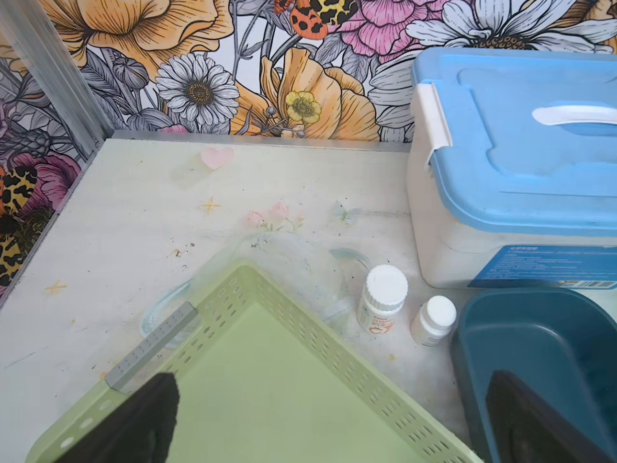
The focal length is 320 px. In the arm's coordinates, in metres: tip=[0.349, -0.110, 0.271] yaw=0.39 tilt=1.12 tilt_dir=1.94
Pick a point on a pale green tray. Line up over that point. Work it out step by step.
Pale green tray: pixel (284, 409)
Going straight down, the gripper lands at: (325, 447)
Gap right in the picture: about -0.041 m
Gap up in the picture: about 0.030 m
Picture right, in the arm's axes = (cos(yaw), sin(yaw)) = (cos(0.39), sin(0.39)) = (0.925, 0.380)
Picture up, in the arm's axes = (-sin(yaw), cos(yaw)) = (-0.380, 0.925)
Move = gap right * picture right + gap up * picture up = -0.041 * (0.925, 0.380) + 0.030 * (-0.380, 0.925) = (-0.049, 0.012) m
Target = tip + move = (0.349, -0.110) + (-0.049, 0.012) = (0.300, -0.098) m
Length of the move = sqrt((-0.049)^2 + 0.012^2) = 0.050 m
Lined up before moving (within 0.02 m)? 0.050 >= 0.02, so no
